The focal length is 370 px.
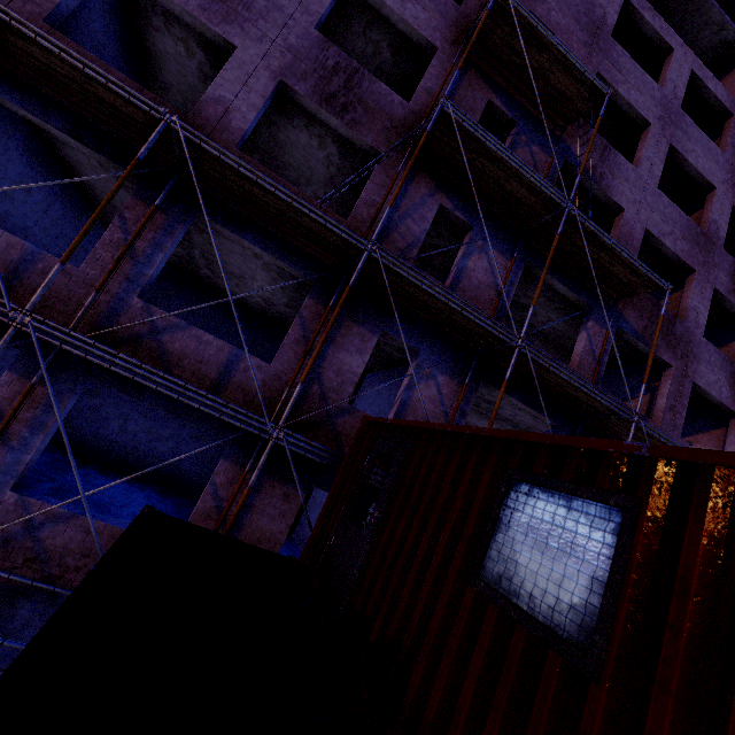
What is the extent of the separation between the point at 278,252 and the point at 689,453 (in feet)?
26.4

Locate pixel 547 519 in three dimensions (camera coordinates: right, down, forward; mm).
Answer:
(1197, 1013, 2447)

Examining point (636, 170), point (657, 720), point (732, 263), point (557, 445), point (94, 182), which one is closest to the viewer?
point (657, 720)

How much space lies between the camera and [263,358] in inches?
623

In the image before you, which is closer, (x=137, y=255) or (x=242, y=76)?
(x=137, y=255)

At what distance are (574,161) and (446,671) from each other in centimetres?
1429

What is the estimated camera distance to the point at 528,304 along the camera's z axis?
45.3 ft

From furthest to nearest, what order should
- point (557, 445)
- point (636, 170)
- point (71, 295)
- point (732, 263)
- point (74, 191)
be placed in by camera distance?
point (732, 263)
point (636, 170)
point (74, 191)
point (71, 295)
point (557, 445)

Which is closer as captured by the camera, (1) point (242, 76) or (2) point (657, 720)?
(2) point (657, 720)

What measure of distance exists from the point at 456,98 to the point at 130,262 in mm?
9725

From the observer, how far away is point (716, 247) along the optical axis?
14.2 m

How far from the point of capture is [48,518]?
21.4ft

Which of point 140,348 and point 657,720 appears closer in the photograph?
point 657,720

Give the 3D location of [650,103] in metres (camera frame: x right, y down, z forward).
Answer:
(10.47, -9.75, 13.59)

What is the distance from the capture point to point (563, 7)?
12.4 metres

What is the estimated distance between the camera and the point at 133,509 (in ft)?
35.4

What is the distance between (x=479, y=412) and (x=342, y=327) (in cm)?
874

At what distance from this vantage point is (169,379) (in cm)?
585

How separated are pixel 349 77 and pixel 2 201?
9067mm

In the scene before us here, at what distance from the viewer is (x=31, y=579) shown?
6383 mm

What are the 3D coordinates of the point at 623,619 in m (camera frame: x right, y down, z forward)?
(1.26, 1.24, 1.81)

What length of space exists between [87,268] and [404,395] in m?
7.13

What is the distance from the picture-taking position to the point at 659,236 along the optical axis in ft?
42.9
